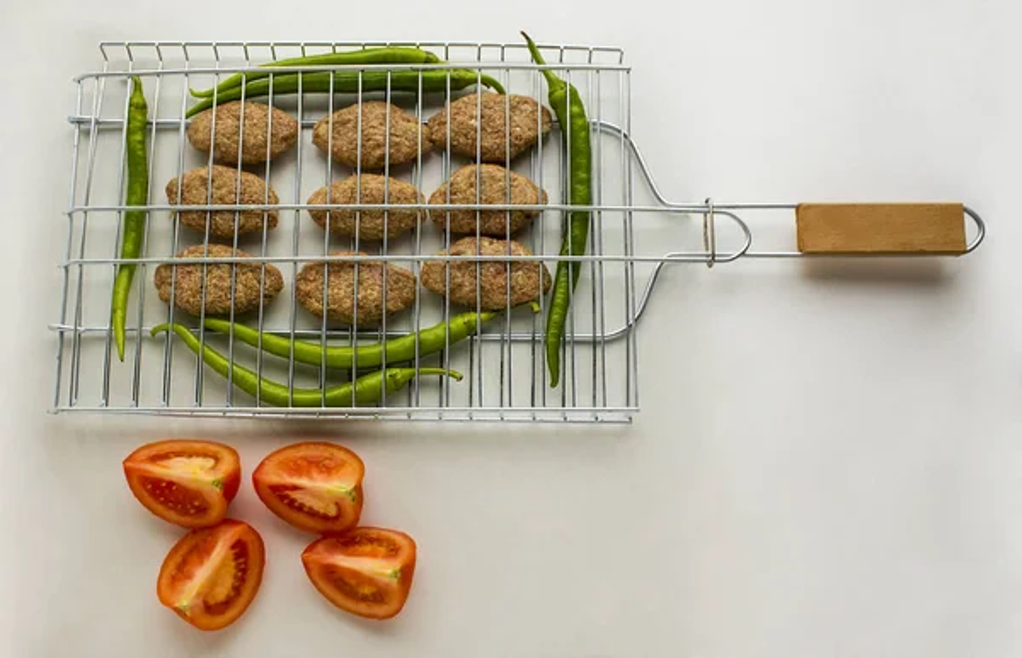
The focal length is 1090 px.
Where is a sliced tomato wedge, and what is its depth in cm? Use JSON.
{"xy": [184, 479], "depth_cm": 62.6}
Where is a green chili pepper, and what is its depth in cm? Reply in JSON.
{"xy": [576, 196], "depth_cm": 66.5}
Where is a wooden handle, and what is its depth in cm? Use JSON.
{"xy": [881, 227], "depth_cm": 65.4}
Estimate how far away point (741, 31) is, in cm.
70.2
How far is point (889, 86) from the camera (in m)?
0.699
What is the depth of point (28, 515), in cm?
65.6
